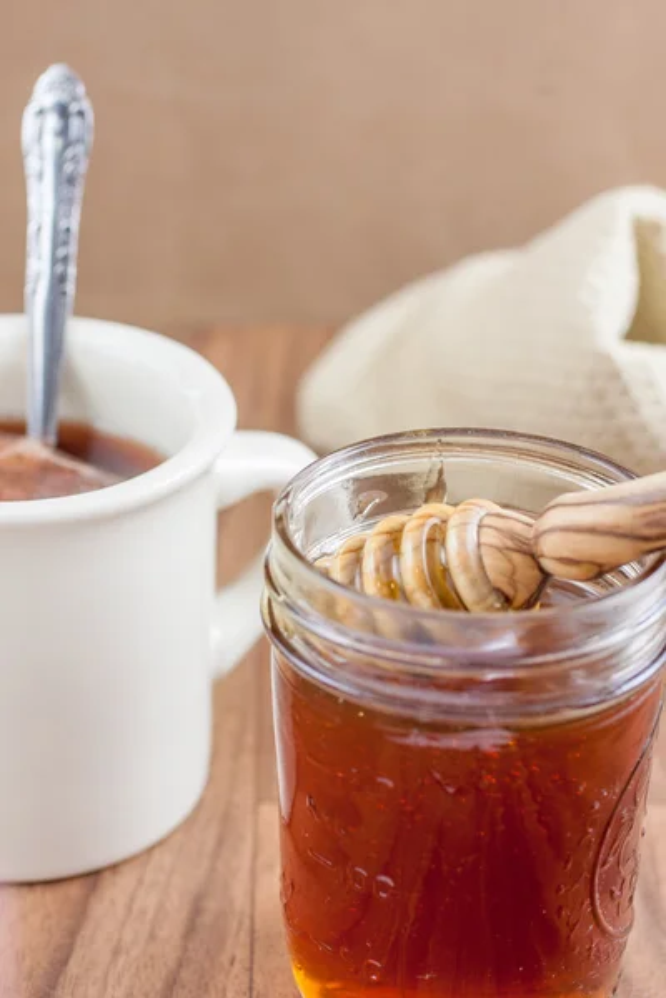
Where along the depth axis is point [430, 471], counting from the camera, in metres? 0.396
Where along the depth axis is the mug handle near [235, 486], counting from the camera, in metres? 0.430
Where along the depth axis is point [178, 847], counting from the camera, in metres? 0.434
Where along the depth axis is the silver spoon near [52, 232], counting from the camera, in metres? 0.459
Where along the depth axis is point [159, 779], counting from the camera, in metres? 0.428
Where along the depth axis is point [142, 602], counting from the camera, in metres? 0.406
